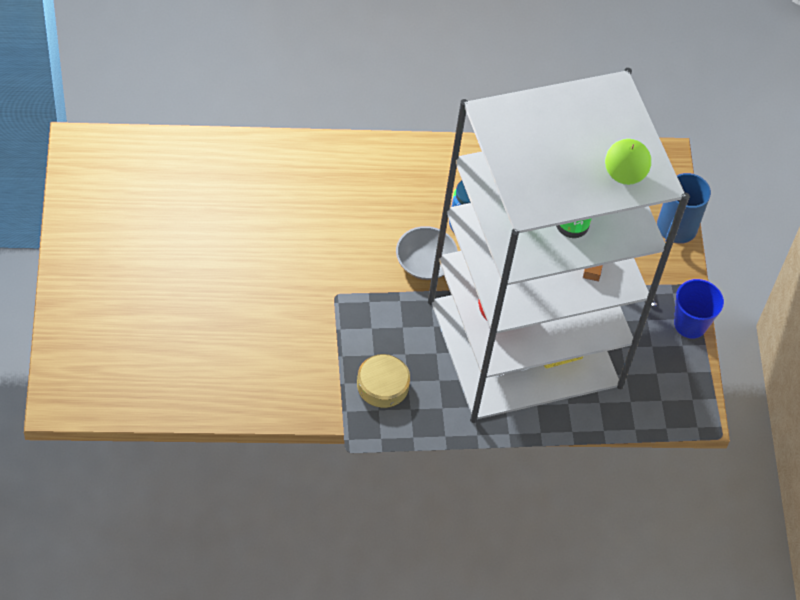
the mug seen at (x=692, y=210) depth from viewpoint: 3.29 m
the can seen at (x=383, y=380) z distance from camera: 3.14 m
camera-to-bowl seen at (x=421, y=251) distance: 3.32 m
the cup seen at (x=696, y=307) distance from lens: 3.29 m
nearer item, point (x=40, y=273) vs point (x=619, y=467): Point (x=40, y=273)
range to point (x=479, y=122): 2.80 m
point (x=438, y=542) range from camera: 3.76 m
